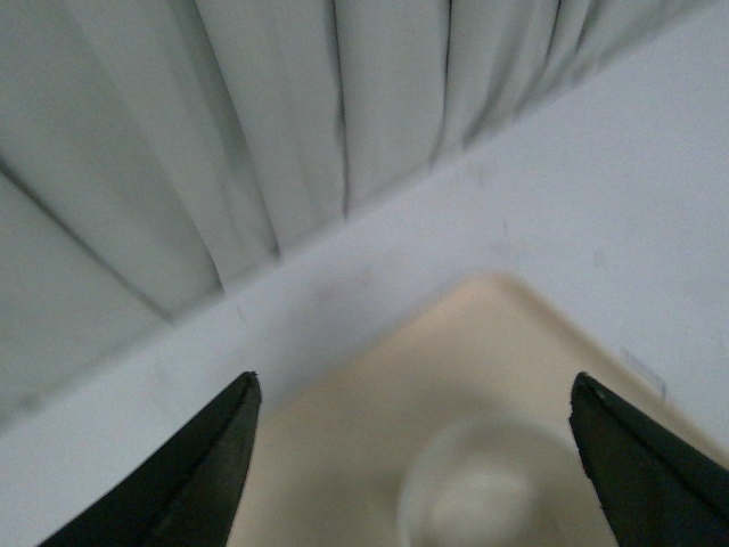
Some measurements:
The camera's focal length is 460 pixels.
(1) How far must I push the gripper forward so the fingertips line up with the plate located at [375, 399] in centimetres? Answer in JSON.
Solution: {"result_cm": 14.7}
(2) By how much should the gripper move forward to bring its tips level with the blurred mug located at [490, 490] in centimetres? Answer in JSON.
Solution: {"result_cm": 8.4}
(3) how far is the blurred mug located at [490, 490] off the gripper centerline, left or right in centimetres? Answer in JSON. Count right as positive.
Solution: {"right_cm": 6.2}
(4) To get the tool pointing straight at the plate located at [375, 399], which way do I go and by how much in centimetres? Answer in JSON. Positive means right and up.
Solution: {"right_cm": -0.1, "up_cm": -15.3}
